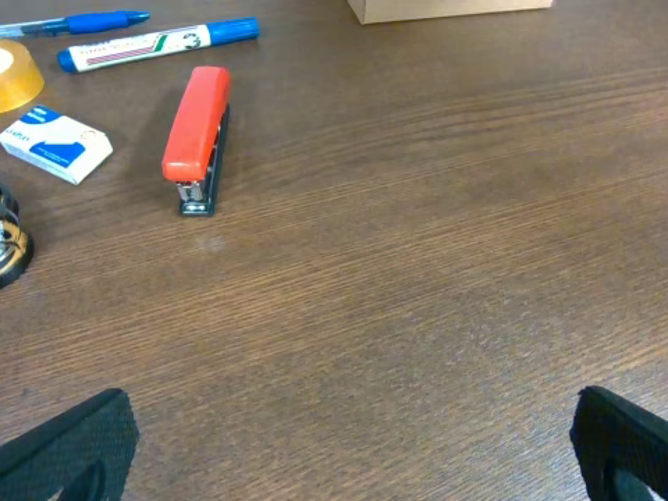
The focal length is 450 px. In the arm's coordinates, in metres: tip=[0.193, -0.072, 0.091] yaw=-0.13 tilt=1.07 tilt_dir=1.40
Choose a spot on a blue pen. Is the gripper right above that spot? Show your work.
Blue pen: pixel (85, 22)
Going straight down, the gripper lands at: (332, 485)
Offset right in the image: about -0.195 m
Offset up in the image: about 0.296 m
Image right, in the arm's axes = (cos(yaw), sin(yaw)) = (cos(-0.13), sin(-0.13)) = (0.992, -0.130)
Image up, in the arm's axes = (-sin(yaw), cos(yaw)) = (0.130, 0.992)
Move = offset right * image right + offset up * image up = -0.195 * (0.992, -0.130) + 0.296 * (0.130, 0.992) = (-0.155, 0.319) m
New position = tip + move = (0.193, -0.072) + (-0.155, 0.319) = (0.038, 0.247) m
Distance to move = sqrt((-0.155)^2 + 0.319^2) = 0.355 m
Lined up (within 0.02 m)? 0.355 >= 0.02, so no
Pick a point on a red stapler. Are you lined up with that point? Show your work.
Red stapler: pixel (194, 153)
Going straight down, the gripper lands at: (332, 485)
Offset right in the image: about -0.076 m
Offset up in the image: about 0.138 m
Image right, in the arm's axes = (cos(yaw), sin(yaw)) = (cos(-0.13), sin(-0.13)) = (0.992, -0.130)
Image up, in the arm's axes = (-sin(yaw), cos(yaw)) = (0.130, 0.992)
Move = offset right * image right + offset up * image up = -0.076 * (0.992, -0.130) + 0.138 * (0.130, 0.992) = (-0.057, 0.147) m
New position = tip + move = (0.193, -0.072) + (-0.057, 0.147) = (0.136, 0.075) m
Distance to move = sqrt((-0.057)^2 + 0.147^2) = 0.158 m
Lined up (within 0.02 m)? 0.158 >= 0.02, so no
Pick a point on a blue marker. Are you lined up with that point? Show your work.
Blue marker: pixel (82, 57)
Going straight down, the gripper lands at: (332, 485)
Offset right in the image: about -0.179 m
Offset up in the image: about 0.249 m
Image right, in the arm's axes = (cos(yaw), sin(yaw)) = (cos(-0.13), sin(-0.13)) = (0.992, -0.130)
Image up, in the arm's axes = (-sin(yaw), cos(yaw)) = (0.130, 0.992)
Move = offset right * image right + offset up * image up = -0.179 * (0.992, -0.130) + 0.249 * (0.130, 0.992) = (-0.145, 0.270) m
New position = tip + move = (0.193, -0.072) + (-0.145, 0.270) = (0.048, 0.198) m
Distance to move = sqrt((-0.145)^2 + 0.270^2) = 0.306 m
Lined up (within 0.02 m)? 0.306 >= 0.02, so no
